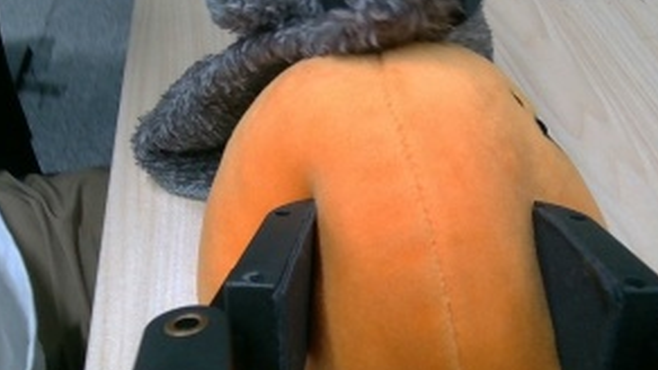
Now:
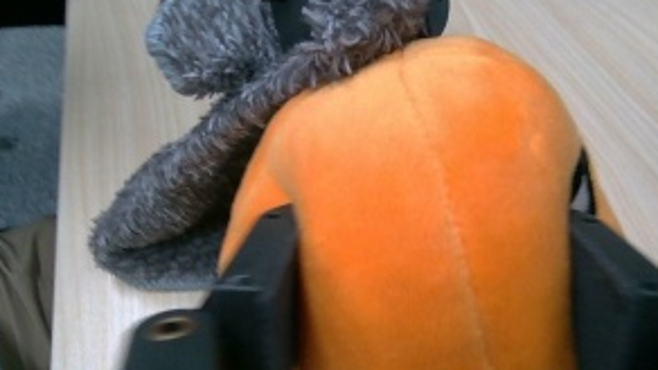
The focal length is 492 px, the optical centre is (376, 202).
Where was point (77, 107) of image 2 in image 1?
[140, 61]
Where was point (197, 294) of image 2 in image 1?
hidden
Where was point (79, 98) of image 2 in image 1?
[143, 53]
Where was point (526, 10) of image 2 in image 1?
[604, 19]
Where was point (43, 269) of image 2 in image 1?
[85, 218]
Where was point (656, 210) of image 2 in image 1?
out of view
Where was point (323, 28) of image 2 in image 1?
moved
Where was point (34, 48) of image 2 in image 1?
[92, 0]
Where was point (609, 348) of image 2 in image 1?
on the gripper
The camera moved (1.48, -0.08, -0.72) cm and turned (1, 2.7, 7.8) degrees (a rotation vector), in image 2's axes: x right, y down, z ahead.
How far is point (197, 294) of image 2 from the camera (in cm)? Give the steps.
Match in image 1: hidden, so can't triangulate
Estimated depth: about 20.9 cm
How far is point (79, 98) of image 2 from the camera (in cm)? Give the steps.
Match in image 1: (143, 53)
Lens distortion: small
With the camera's turn undone = (143, 53) rotated by (-1, -2.7, -7.8) degrees = (97, 94)
Parallax in x = 97 - 79 = 18 px
Pixels from centre = 97 - 376 = -279 px
Depth = (focal length * move right - pixels from centre * move ahead) / parallax = (492 * 1.48 - (-279) * (-0.72)) / 18 = (728.16 - 200.88) / 18 = 527.28 / 18 = 29.3 cm
